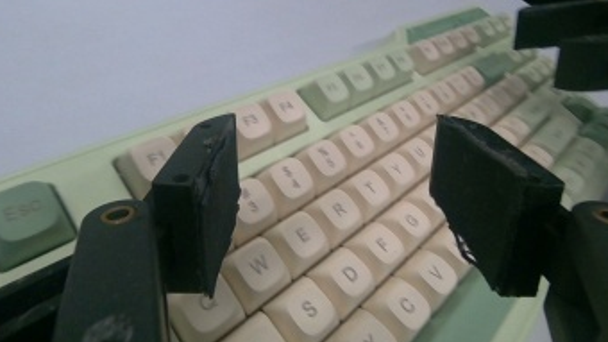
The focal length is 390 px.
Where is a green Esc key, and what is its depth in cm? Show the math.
Position in the image: (22, 215)
Opposite edges: (7, 190), (38, 255)
Apparent size = sqrt((38 - 7)^2 + (255 - 190)^2) = 72 px
Real size: about 1.9 cm
Distance = focal length * real size / apparent size = 390 * 1.9 / 72 = 10.3 cm
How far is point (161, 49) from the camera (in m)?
0.215
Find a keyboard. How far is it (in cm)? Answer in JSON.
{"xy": [347, 276], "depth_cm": 12.5}
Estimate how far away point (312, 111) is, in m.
0.175
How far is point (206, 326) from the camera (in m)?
0.102
